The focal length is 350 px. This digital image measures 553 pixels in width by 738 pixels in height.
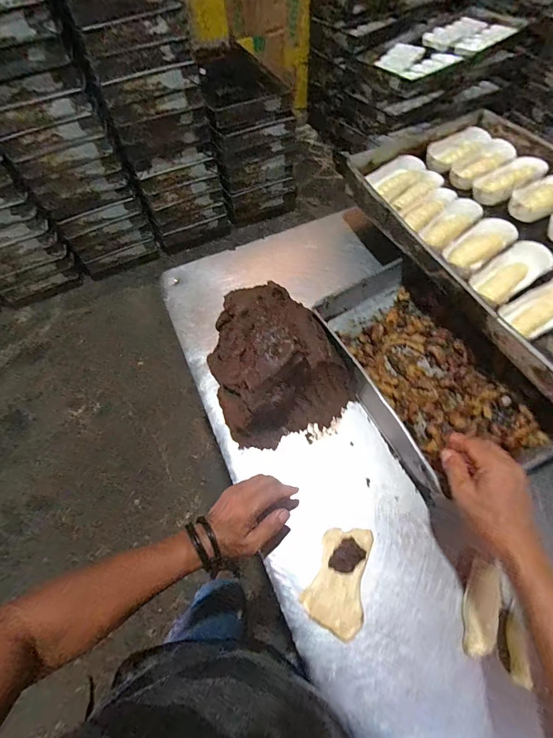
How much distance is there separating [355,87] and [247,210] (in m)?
0.814

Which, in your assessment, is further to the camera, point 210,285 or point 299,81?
point 299,81

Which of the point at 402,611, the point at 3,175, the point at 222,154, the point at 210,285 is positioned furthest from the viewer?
the point at 222,154

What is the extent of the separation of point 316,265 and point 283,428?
14.04 inches

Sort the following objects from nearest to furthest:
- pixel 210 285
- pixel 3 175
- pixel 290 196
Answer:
pixel 210 285
pixel 3 175
pixel 290 196

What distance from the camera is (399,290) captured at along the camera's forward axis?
2.171ft

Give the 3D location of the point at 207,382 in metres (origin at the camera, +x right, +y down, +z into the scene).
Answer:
(-0.119, 0.023, 0.607)

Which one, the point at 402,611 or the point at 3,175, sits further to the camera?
the point at 3,175

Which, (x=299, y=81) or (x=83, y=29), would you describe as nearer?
(x=83, y=29)

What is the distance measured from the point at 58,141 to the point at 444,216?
4.322ft

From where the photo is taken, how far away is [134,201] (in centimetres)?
155.0

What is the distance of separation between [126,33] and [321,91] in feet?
4.983

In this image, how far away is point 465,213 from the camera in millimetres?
636

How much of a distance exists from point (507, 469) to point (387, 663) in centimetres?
27.5

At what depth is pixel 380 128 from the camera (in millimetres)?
1727

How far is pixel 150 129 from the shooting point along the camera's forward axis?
4.357ft

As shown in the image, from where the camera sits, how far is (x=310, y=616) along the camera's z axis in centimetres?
43.8

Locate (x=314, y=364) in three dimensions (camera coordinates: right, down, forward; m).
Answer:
(0.060, -0.008, 0.548)

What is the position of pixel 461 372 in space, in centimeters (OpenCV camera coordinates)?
(30.5, 0.5, 57.9)

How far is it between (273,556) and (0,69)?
1.483 metres

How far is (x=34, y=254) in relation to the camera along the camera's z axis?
157.8 cm

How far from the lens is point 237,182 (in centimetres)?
165.2

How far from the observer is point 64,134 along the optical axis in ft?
3.959
